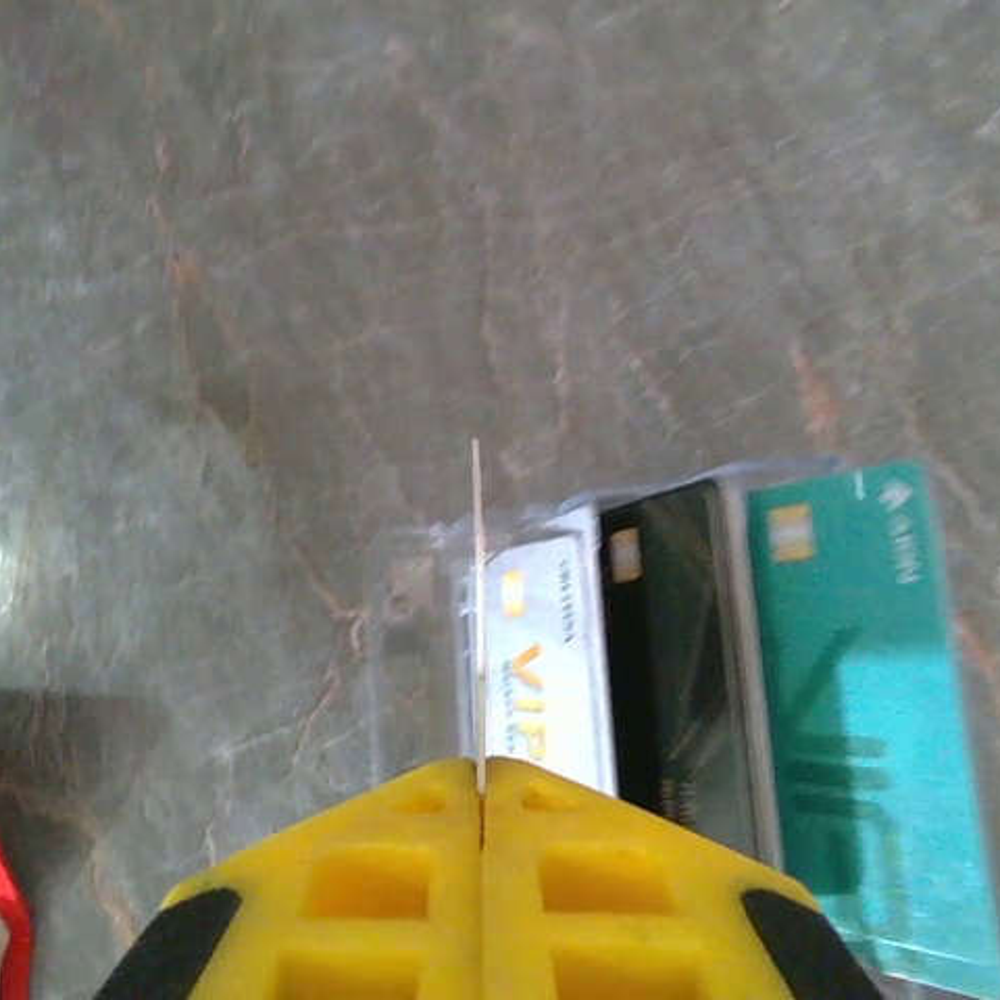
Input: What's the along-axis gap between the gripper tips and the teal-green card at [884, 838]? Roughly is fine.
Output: approximately 4 cm
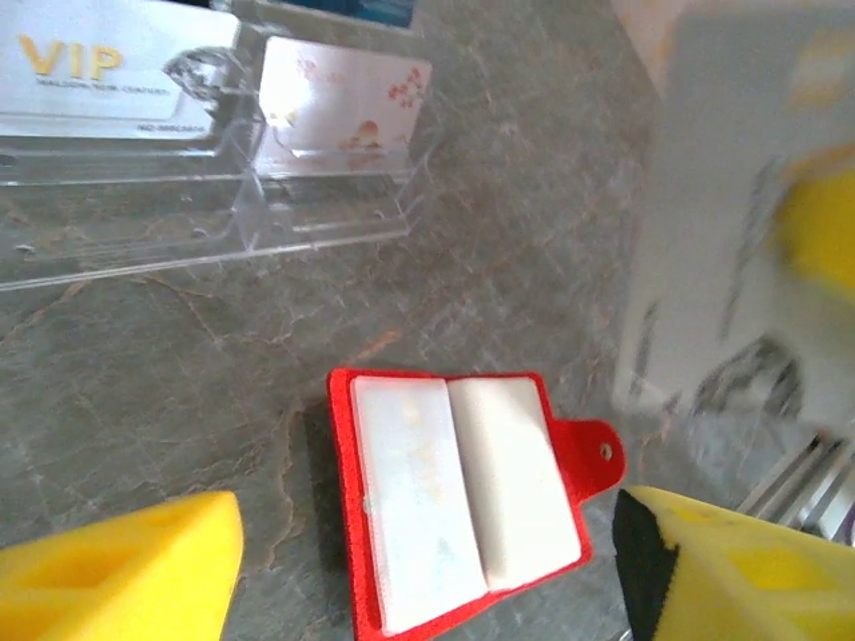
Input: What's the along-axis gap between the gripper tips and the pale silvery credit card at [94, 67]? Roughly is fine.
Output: approximately 11 cm
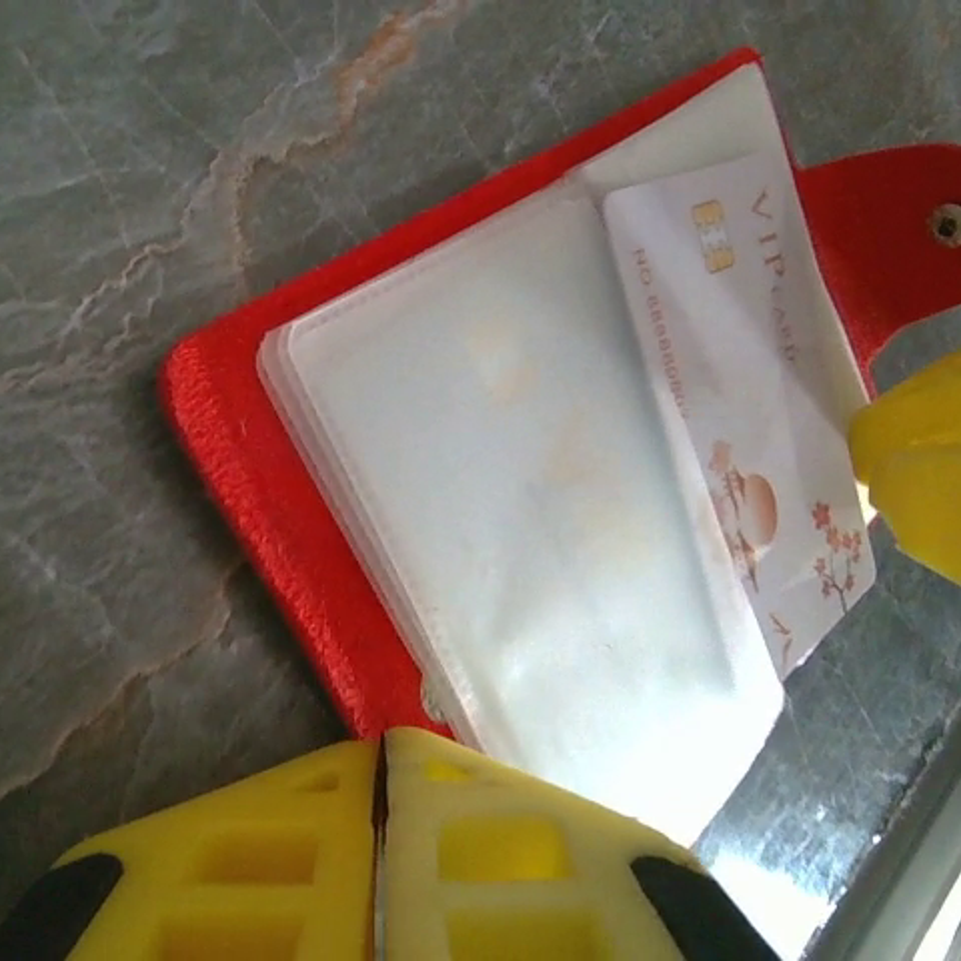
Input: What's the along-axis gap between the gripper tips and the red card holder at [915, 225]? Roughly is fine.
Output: approximately 12 cm
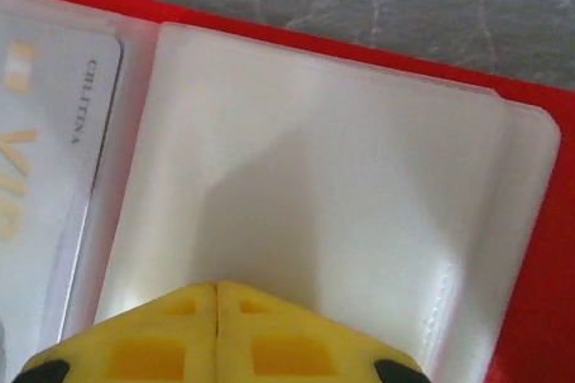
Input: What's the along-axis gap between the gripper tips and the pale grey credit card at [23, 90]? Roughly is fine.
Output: approximately 4 cm
